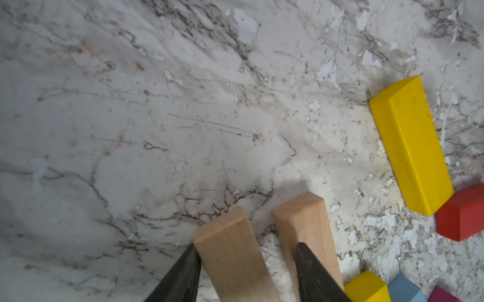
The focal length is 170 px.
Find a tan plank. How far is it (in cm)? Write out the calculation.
Pixel: (225, 242)
Edges: (208, 275), (261, 253)
Size in the image = √((261 − 208)² + (275 − 253)²) = 57 px
Real size ≈ 2.7 cm
Distance from the camera = focal length × real size ÷ size in the image = 170 × 2.7 ÷ 57 = 8.1 cm
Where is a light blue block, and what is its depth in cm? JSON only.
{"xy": [405, 292], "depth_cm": 13.0}
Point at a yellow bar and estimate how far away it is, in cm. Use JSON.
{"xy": [400, 110], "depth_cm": 10.9}
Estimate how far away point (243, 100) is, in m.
0.097
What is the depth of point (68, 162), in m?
0.079
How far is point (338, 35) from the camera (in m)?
0.110
